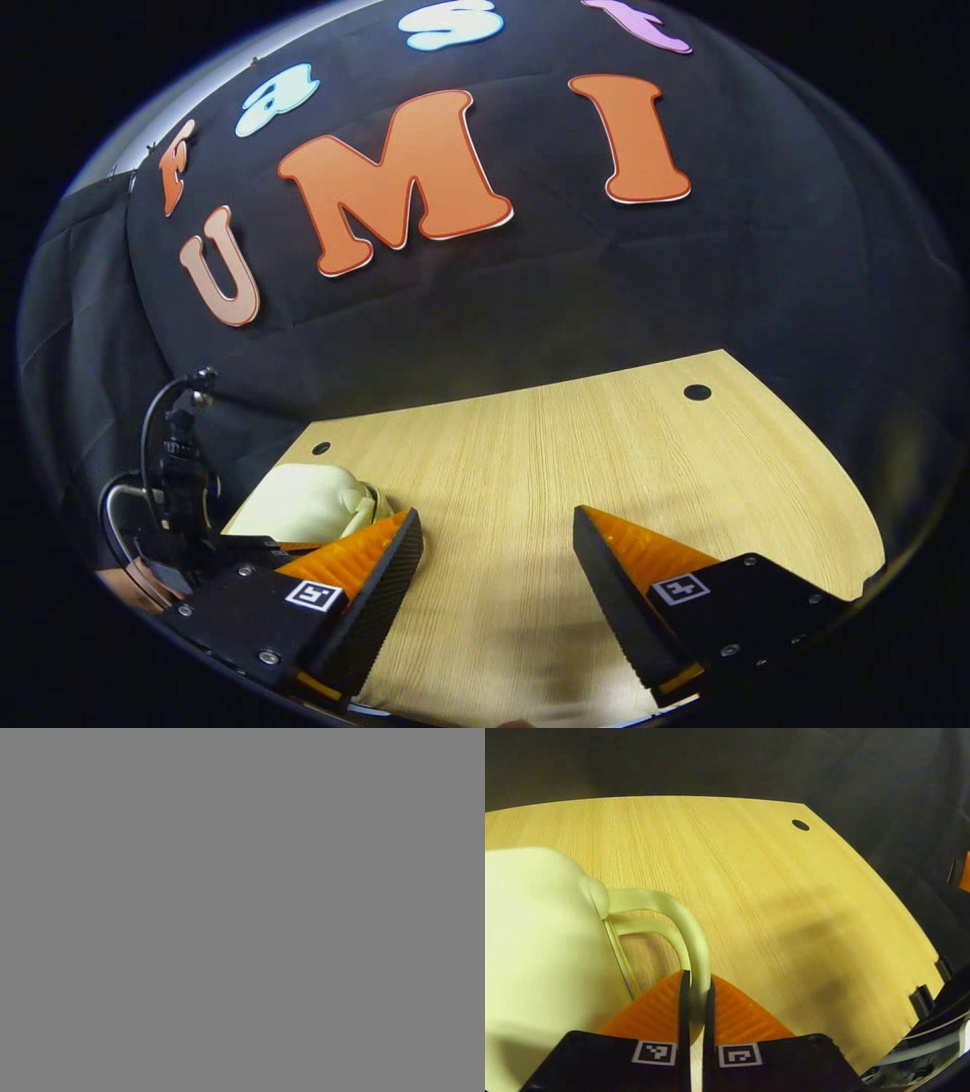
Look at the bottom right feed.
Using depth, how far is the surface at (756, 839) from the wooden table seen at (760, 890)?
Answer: Close to 158 millimetres.
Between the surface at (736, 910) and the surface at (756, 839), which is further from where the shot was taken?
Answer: It's the surface at (756, 839).
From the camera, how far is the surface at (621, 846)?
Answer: The depth is 373 millimetres.
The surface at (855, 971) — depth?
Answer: Depth: 360 millimetres.
